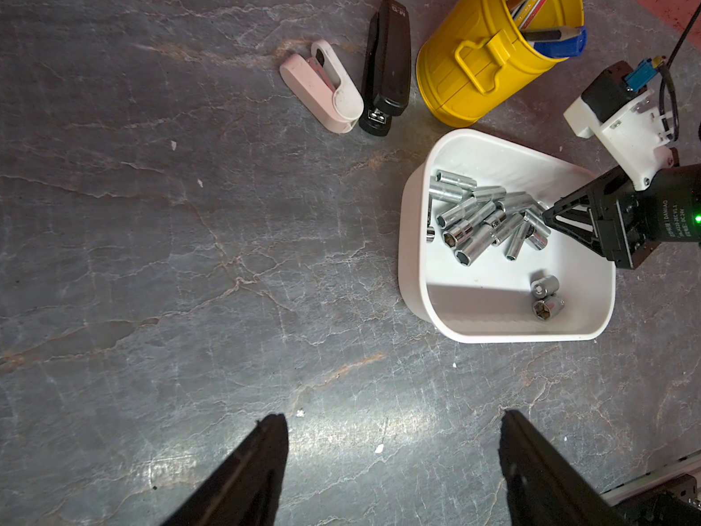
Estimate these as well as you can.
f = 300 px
How far across, left or right, is the black stapler at pixel [385, 91] from the jaws (inches)? Use a full sentence. The left/right gap between the gripper fingers and the black stapler at pixel [385, 91] measures 0.2 inches to the left.
Tell me whether the hand should shift up or down, as the wrist camera sees it, to point at the small pink stapler at pixel [317, 78]. Use a full sentence. Going by the hand-eye camera, the hand must shift toward the small pink stapler at pixel [317, 78] up.
Do you know how far the fingertips are from the white storage box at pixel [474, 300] (inches)? Use a full sentence. The white storage box sits 9.4 inches from the gripper's fingertips.
What distance is the yellow cup from the robot's fingertips (inches)? Use a full sentence. The gap from the gripper tips to the yellow cup is around 10.2 inches.
